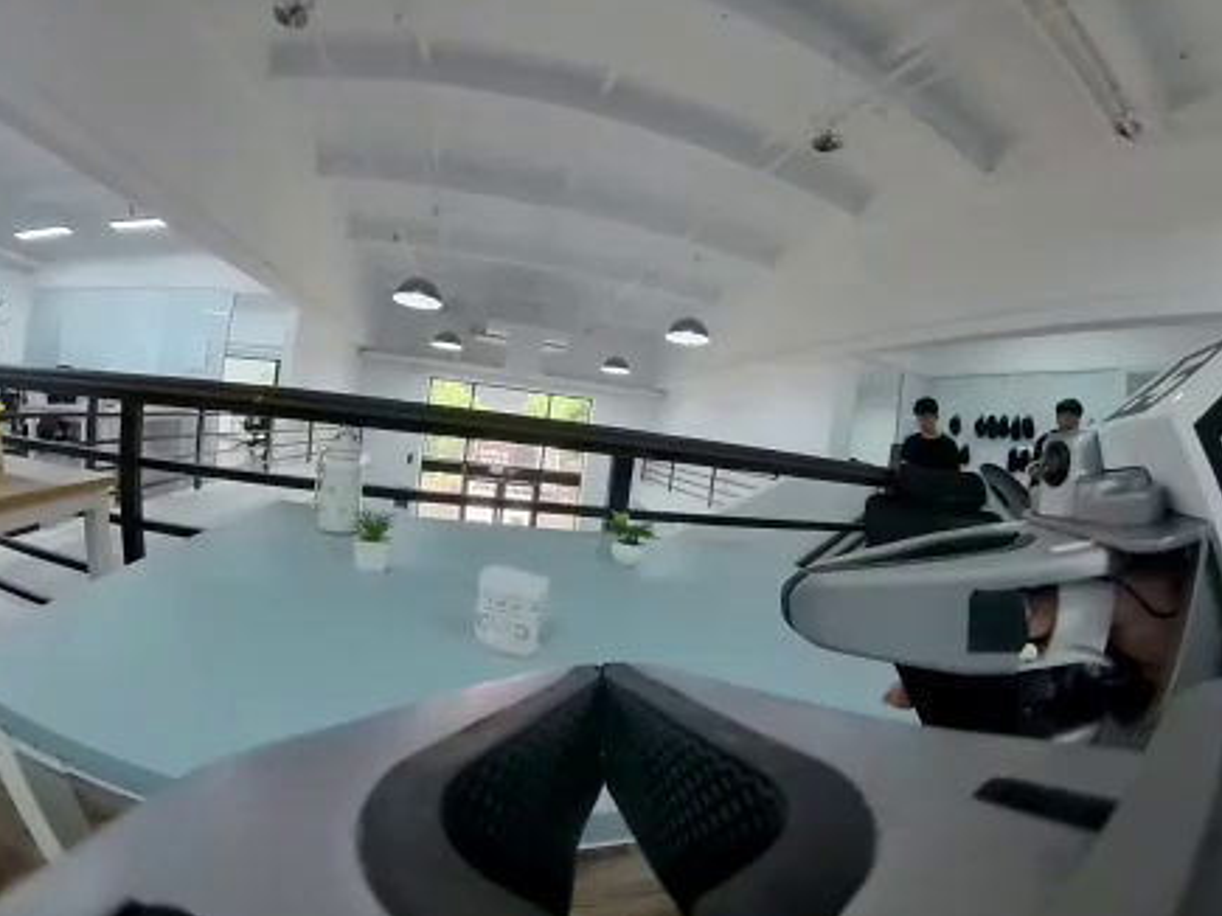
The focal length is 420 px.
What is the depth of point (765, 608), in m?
0.654
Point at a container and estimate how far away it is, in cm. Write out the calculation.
Position in the image: (515, 611)
Opposite edges: (474, 606), (547, 616)
Size in the image = sqrt((547 - 474)^2 + (616 - 606)^2) = 74 px
Actual size ≈ 7.8 cm
Depth = focal length * actual size / size in the image = 420 * 7.8 / 74 = 44.3 cm
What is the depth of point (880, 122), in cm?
247.0
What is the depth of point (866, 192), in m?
3.443
